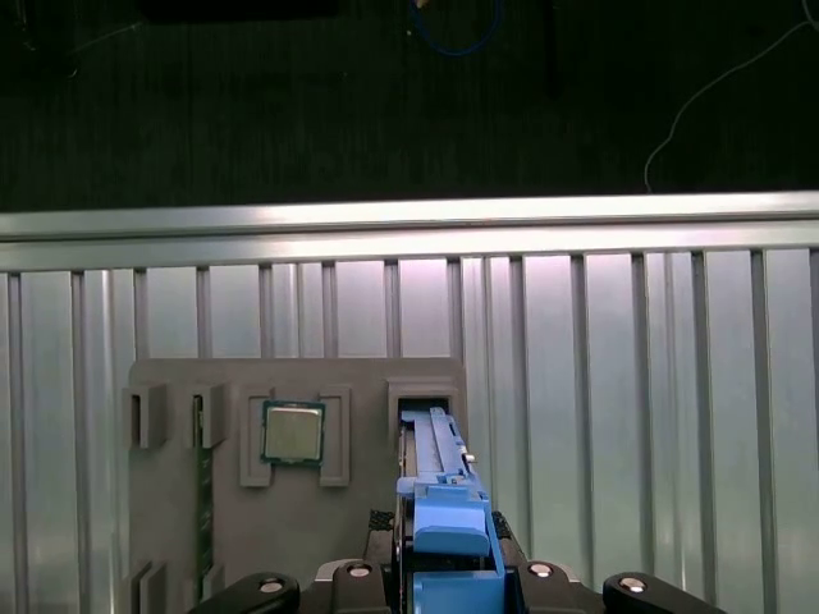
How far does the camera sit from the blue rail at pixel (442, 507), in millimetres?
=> 134 millimetres.
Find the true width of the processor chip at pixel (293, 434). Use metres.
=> Somewhere near 0.037 metres.
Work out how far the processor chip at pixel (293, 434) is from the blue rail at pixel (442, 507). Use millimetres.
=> The distance is about 182 millimetres.
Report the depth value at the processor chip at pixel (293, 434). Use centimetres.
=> I'd say 29.7 centimetres.
